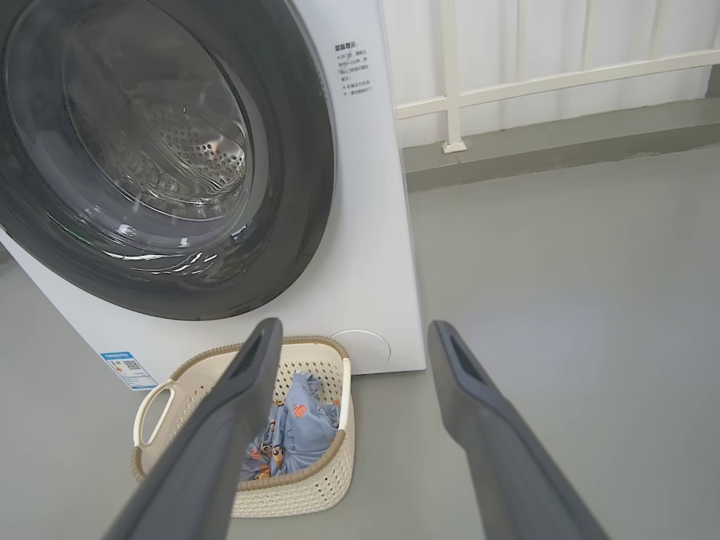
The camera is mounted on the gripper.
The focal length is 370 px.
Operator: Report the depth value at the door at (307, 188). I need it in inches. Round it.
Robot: Approx. 15 in
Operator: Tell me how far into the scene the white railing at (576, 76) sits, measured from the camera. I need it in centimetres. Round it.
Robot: Approx. 107 cm
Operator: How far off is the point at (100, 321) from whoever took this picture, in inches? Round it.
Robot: Approx. 23 in
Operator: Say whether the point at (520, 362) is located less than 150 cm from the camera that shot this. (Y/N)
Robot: Y
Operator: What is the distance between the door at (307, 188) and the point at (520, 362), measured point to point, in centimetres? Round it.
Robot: Approx. 44 cm
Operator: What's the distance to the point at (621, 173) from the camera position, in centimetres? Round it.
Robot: Approx. 103 cm
